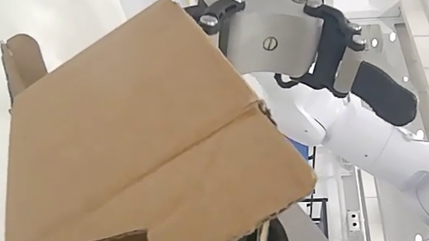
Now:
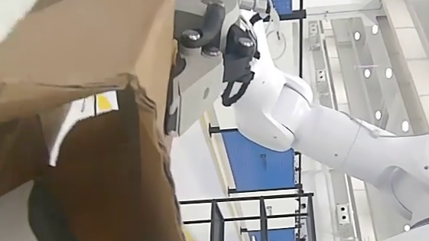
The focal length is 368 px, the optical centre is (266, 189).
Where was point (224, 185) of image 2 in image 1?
hidden
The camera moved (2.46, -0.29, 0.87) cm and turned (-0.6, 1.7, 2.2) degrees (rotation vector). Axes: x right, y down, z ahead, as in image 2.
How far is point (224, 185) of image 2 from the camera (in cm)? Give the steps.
Same point in image 1: hidden, so can't triangulate
Depth ~ 458.0 cm
